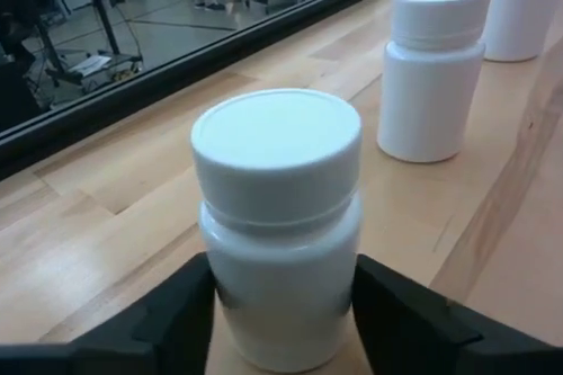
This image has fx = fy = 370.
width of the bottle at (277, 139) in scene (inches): 1.3
